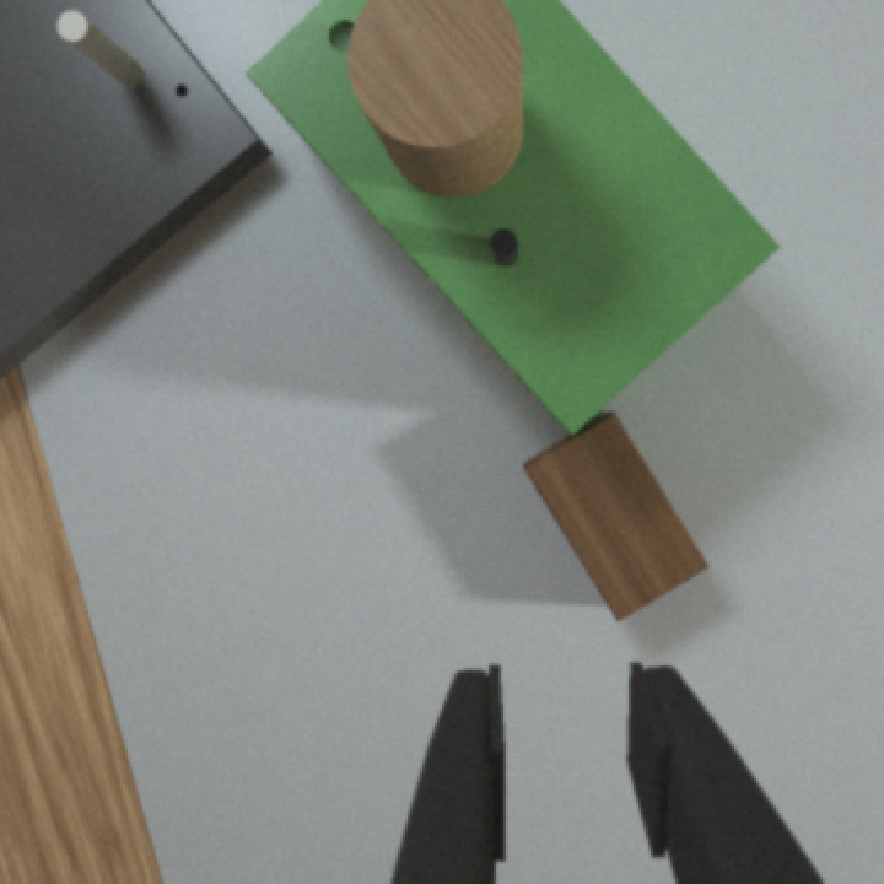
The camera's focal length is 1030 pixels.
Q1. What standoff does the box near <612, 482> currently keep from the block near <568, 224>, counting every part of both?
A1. approximately 0.003 m

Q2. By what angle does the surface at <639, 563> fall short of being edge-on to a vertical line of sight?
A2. approximately 90 deg

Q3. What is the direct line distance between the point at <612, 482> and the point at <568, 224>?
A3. approximately 0.089 m

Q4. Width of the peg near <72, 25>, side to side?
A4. approximately 0.009 m

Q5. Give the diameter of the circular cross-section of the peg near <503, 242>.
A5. approximately 0.007 m

